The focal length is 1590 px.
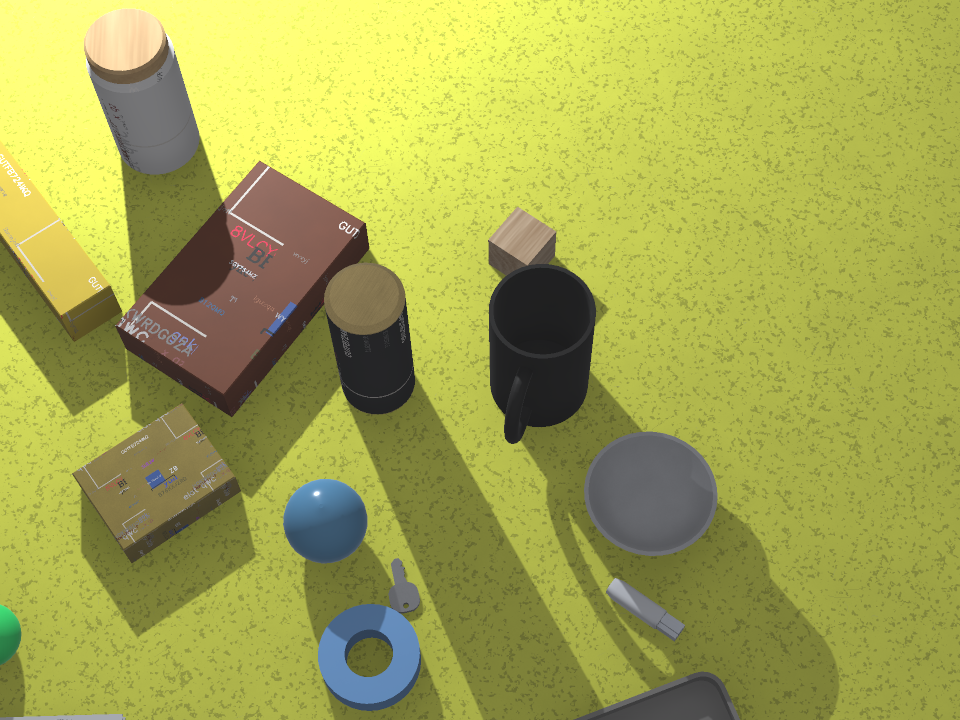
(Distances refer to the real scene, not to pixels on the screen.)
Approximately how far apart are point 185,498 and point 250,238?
0.662 ft

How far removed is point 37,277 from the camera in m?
1.146

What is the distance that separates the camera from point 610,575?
1.084 metres

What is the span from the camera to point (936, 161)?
1.228 meters

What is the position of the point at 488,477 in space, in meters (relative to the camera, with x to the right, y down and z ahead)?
(0.006, 0.083, 1.117)

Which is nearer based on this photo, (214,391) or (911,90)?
(214,391)

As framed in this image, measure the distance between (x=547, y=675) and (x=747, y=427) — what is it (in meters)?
0.231

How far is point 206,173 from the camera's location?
4.042 ft

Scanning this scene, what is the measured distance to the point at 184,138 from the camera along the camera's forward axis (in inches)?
47.50

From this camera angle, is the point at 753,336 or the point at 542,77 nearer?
the point at 753,336

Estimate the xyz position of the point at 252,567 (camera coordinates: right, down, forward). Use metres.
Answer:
(-0.156, 0.142, 1.090)

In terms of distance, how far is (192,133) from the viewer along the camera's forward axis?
1.217 m

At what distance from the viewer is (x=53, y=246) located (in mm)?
1158

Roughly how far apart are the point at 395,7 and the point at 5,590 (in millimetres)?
557

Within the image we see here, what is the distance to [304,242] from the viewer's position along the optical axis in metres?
1.159

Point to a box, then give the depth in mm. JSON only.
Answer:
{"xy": [243, 287], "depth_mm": 1143}

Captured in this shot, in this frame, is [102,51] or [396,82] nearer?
[102,51]

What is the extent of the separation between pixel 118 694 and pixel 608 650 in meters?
0.326
